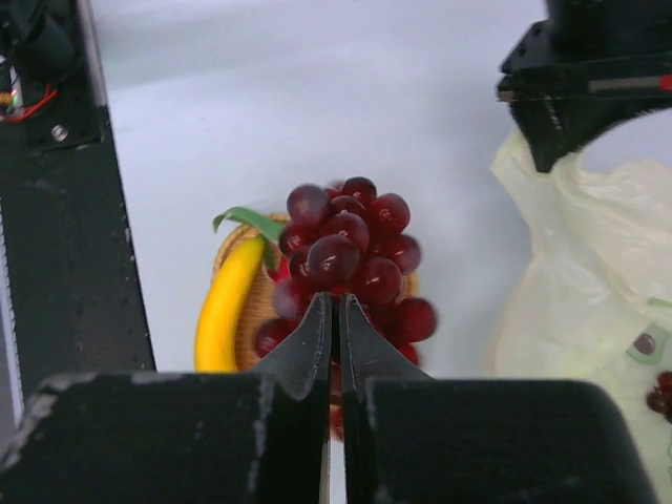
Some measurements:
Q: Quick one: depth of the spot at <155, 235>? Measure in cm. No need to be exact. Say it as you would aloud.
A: forty-two centimetres
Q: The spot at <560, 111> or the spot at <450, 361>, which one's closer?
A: the spot at <560, 111>
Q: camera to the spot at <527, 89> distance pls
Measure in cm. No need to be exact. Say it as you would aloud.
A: twenty-three centimetres
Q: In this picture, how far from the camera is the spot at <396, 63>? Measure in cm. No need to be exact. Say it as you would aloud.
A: forty-eight centimetres
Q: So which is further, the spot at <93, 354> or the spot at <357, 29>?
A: the spot at <357, 29>
